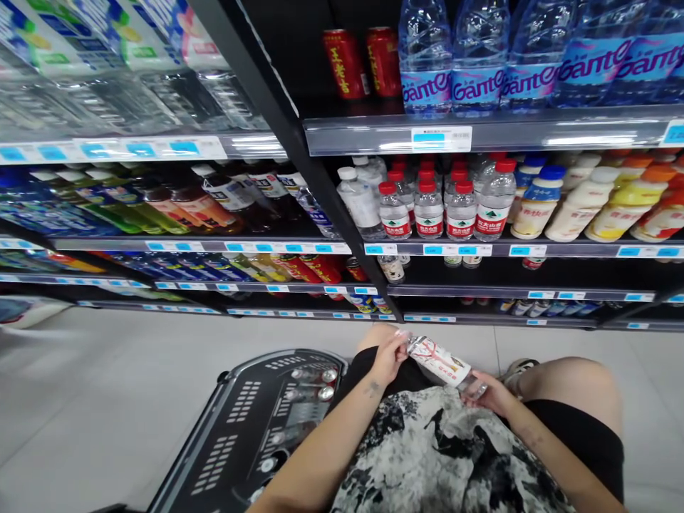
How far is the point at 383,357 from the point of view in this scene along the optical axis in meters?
0.475

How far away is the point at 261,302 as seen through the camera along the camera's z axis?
143.6 centimetres

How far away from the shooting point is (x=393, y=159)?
48.6cm

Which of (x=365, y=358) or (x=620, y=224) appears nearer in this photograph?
(x=620, y=224)

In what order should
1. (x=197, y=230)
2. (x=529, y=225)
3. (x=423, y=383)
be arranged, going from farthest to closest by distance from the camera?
(x=197, y=230) > (x=423, y=383) > (x=529, y=225)

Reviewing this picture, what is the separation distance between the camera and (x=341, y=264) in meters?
0.819

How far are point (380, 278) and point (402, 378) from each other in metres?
0.345

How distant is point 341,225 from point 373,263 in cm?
20.3

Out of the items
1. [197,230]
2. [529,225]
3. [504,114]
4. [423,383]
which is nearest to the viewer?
[504,114]

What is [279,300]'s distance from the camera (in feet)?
4.539

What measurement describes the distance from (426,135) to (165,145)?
385mm

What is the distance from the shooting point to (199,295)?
1.461 metres

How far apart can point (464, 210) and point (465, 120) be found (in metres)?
0.265

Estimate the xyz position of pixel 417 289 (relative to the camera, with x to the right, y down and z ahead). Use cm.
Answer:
(26.7, 16.3, 79.9)

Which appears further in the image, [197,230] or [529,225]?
[197,230]

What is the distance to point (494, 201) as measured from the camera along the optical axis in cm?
34.4

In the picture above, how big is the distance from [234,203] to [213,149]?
196 millimetres

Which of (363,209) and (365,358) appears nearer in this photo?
(363,209)

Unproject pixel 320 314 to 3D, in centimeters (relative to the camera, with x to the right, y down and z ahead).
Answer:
(-9.2, 37.2, 121.9)

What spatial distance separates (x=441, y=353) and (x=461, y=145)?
50.2 cm

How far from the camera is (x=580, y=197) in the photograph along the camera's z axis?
11.01 inches

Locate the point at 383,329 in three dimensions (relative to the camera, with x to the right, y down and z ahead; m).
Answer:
(0.110, 0.262, 0.621)

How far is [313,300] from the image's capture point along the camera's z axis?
134.0 cm
